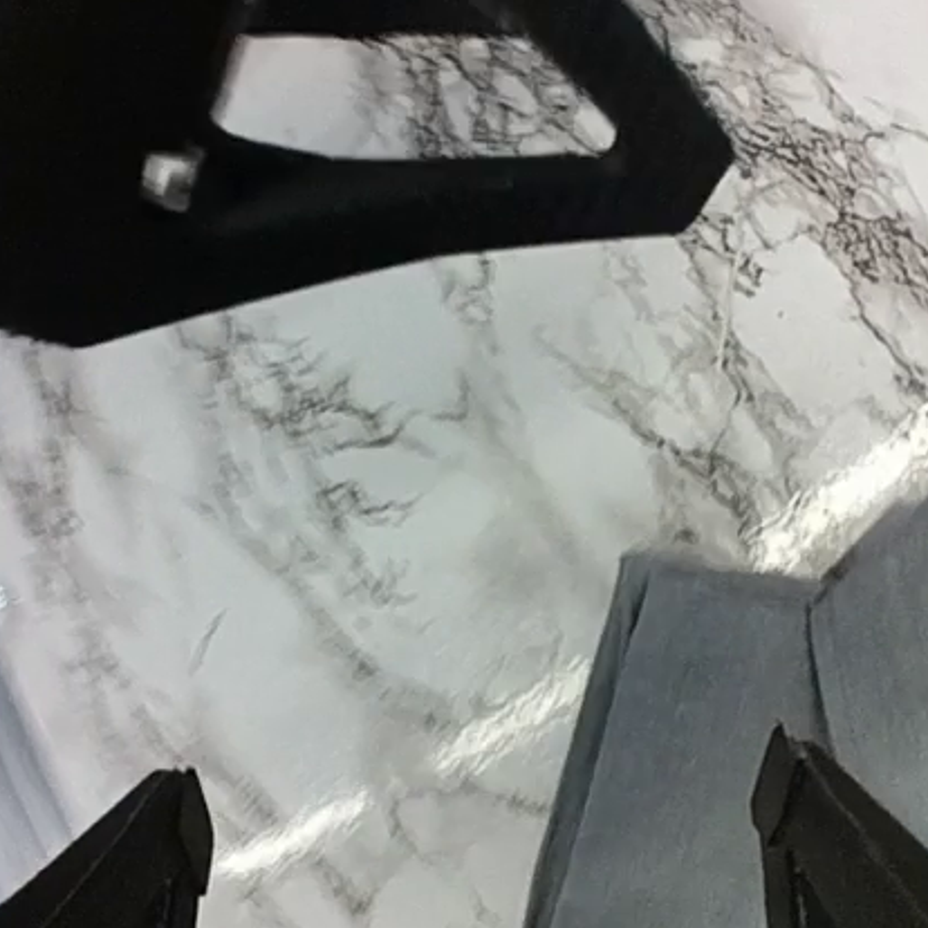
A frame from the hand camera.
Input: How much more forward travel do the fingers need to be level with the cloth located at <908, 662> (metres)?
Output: Approximately 0.070 m.
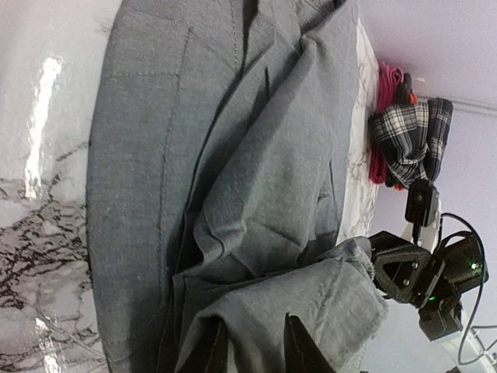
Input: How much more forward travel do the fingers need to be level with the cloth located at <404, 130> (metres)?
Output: Approximately 0.313 m.
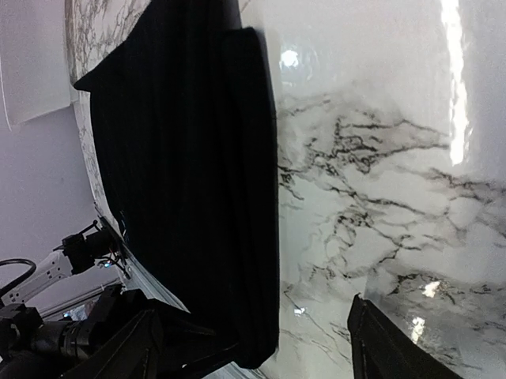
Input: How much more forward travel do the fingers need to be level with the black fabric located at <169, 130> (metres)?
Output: Approximately 0.089 m.
